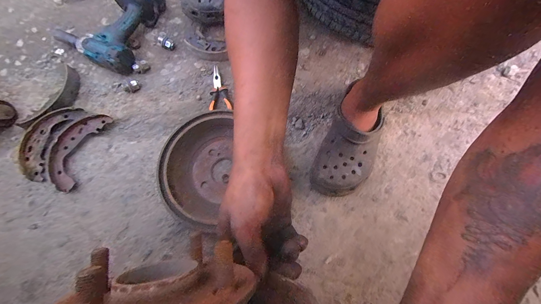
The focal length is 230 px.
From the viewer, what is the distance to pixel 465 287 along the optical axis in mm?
170

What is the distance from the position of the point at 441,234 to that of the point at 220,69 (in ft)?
1.724

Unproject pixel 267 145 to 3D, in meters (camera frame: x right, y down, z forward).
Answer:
(-0.004, -0.007, 0.245)

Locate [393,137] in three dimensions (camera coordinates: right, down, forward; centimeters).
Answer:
(27.0, -3.1, 50.8)

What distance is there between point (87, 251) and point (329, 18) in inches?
28.41

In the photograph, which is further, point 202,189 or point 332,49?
point 332,49

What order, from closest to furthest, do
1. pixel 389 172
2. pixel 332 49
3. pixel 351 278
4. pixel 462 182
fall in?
pixel 462 182 → pixel 351 278 → pixel 389 172 → pixel 332 49

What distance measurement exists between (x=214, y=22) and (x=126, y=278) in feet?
1.940

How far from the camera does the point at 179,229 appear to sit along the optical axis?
47.0 centimetres

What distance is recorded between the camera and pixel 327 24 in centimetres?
56.6

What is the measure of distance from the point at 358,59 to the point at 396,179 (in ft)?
0.980

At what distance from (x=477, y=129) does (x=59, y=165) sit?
900mm

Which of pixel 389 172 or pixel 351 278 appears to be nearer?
pixel 351 278

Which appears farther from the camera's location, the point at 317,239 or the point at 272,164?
the point at 317,239

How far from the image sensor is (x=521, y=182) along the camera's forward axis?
0.571 feet

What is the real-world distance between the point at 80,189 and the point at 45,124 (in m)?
0.162

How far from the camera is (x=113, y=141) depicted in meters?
0.514

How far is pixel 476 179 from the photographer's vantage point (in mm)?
194

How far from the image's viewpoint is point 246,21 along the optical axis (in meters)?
0.256

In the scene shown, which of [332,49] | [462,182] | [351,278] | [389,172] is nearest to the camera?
[462,182]

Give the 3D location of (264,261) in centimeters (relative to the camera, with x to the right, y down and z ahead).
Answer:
(-0.5, 10.2, 21.4)

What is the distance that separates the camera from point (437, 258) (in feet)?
0.618

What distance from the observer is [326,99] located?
544 millimetres
